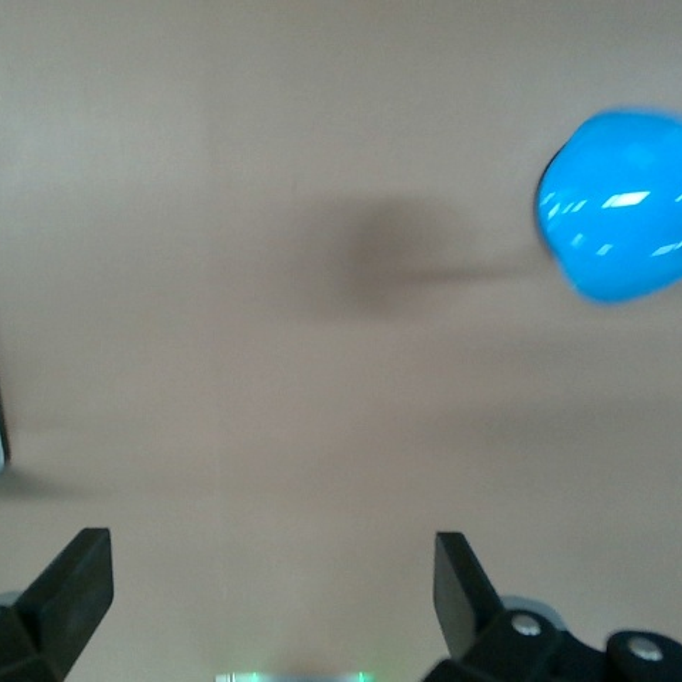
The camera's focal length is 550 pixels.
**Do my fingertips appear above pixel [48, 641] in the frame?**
Yes.

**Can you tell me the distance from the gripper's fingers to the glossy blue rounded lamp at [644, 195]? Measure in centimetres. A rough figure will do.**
28 centimetres, roughly.

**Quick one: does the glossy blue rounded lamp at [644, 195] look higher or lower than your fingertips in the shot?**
The glossy blue rounded lamp at [644, 195] is higher in the shot.

